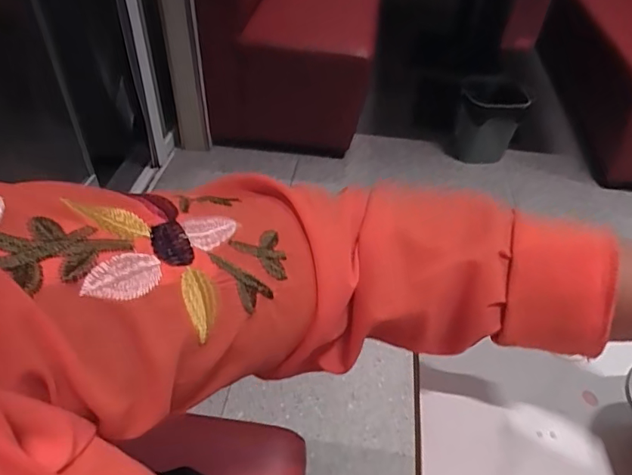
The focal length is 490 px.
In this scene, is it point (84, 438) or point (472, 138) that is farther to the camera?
point (472, 138)

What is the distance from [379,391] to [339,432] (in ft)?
0.438

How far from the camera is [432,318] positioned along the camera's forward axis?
0.278m

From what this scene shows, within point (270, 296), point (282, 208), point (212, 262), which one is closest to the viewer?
point (212, 262)

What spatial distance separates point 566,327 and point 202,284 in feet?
0.620

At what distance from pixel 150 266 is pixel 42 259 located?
0.039m

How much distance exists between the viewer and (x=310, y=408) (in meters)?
1.094

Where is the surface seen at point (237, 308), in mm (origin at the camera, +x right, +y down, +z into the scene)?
(-35, 32, 222)

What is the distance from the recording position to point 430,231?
271 mm

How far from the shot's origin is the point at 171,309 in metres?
0.198

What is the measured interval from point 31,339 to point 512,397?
32.4cm

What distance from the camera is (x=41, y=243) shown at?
177 mm

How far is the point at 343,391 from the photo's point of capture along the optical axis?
110.3cm

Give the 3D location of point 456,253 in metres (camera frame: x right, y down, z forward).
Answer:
(0.075, 0.008, 0.264)

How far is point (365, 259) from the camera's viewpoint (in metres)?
0.277

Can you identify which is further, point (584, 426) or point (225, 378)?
point (584, 426)

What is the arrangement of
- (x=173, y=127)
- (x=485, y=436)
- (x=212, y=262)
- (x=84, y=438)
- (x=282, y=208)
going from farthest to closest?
(x=173, y=127) → (x=485, y=436) → (x=282, y=208) → (x=212, y=262) → (x=84, y=438)

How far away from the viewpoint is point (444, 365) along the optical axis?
1.244ft

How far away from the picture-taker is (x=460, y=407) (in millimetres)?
357

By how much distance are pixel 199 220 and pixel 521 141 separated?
5.729 feet

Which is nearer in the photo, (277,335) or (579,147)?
(277,335)

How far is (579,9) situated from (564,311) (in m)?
1.522

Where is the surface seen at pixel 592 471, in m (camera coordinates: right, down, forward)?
(0.183, 0.155, 0.327)
